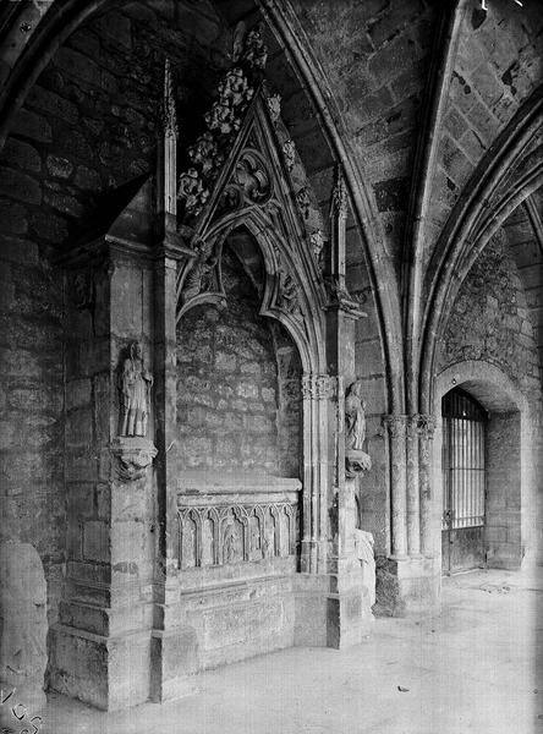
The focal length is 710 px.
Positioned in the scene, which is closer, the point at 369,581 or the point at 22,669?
the point at 22,669

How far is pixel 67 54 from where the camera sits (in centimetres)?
495

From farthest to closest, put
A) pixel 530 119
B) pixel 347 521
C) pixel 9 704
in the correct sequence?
pixel 530 119 → pixel 347 521 → pixel 9 704

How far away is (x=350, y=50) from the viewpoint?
20.0ft

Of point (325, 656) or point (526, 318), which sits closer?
point (325, 656)

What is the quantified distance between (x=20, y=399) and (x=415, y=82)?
14.0 ft

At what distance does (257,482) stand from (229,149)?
7.85ft

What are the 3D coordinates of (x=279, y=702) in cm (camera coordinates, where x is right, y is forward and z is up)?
(5, 407, -194)

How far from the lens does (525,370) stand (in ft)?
32.7

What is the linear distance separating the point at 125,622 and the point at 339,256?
3242 mm

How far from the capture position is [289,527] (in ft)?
18.0

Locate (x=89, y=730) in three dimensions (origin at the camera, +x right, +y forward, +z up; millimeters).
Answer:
(-937, 3641, -1877)

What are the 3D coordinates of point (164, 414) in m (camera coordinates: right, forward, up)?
(-0.66, 4.34, -0.29)

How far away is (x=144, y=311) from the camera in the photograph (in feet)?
14.4

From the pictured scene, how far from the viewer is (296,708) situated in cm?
397

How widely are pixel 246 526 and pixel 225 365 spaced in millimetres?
1335

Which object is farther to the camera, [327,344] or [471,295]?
[471,295]

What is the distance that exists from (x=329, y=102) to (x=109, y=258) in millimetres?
3017

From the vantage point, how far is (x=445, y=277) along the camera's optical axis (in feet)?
23.3

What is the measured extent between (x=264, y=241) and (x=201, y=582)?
2.54 m

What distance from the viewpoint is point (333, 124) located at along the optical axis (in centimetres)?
633

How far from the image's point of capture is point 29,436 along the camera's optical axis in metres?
4.41

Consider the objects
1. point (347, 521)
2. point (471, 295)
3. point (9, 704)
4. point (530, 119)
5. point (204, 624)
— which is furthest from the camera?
point (471, 295)
